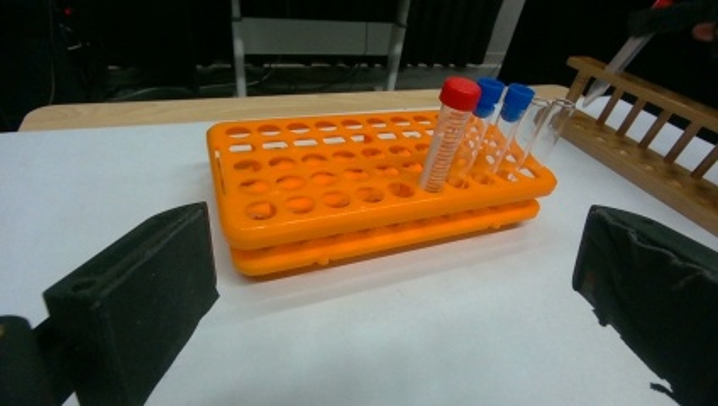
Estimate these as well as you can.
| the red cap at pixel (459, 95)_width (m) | 0.02 |
